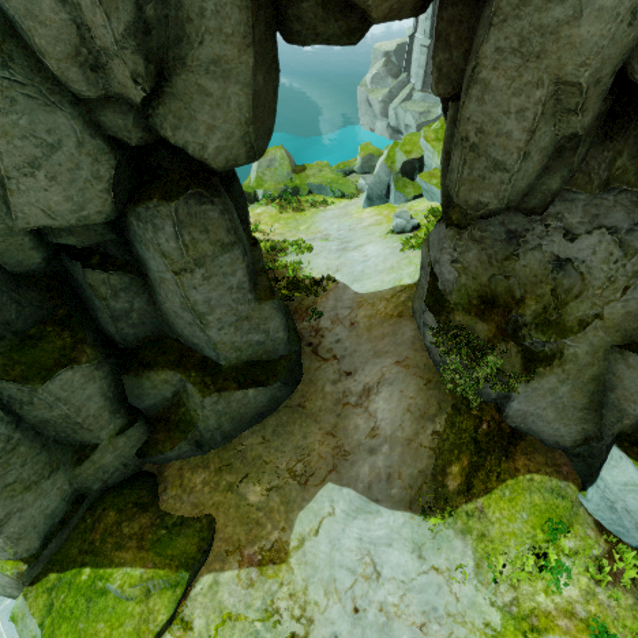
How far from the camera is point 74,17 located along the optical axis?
6418mm

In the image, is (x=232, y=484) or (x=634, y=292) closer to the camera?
(x=634, y=292)

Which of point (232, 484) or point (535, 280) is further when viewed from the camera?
point (232, 484)

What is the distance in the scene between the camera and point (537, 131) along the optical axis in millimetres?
6476

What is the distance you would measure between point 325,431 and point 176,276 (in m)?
6.02

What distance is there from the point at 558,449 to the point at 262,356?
8.09m

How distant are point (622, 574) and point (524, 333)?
5.63 m

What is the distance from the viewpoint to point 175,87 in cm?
763

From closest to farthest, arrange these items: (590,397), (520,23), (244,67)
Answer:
(520,23)
(244,67)
(590,397)

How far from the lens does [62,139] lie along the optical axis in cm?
791

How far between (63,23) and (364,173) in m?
24.9

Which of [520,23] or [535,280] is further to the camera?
[535,280]

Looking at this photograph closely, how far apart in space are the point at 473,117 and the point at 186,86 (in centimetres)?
498

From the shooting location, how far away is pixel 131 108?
25.3ft

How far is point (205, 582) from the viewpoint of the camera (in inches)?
422

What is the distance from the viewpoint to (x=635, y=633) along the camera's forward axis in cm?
858

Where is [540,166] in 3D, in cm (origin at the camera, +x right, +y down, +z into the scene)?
(388, -266, 719)

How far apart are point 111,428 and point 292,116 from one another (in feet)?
219

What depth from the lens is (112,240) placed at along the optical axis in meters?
10.6

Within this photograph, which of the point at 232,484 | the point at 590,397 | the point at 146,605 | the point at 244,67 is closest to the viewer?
the point at 244,67

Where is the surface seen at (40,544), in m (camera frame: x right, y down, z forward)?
(-6.44, 5.24, 11.10)

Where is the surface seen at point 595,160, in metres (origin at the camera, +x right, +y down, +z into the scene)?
(5.04, -2.90, 7.40)

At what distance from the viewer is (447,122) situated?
28.4 ft
